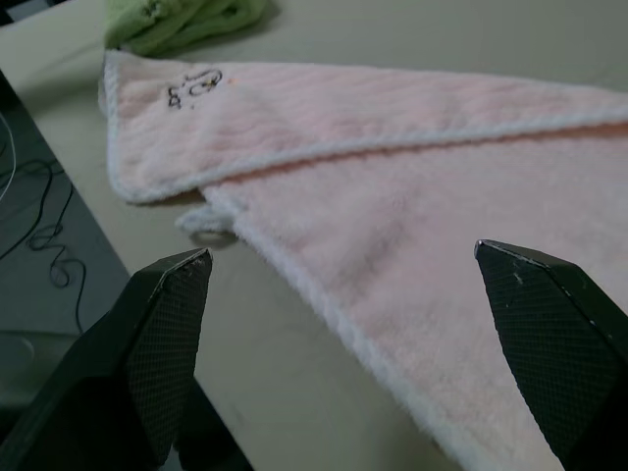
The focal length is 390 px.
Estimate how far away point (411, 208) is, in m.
0.194
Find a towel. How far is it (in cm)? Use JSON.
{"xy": [142, 26], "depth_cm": 36.6}
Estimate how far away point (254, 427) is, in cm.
14.8
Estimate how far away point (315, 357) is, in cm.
15.9
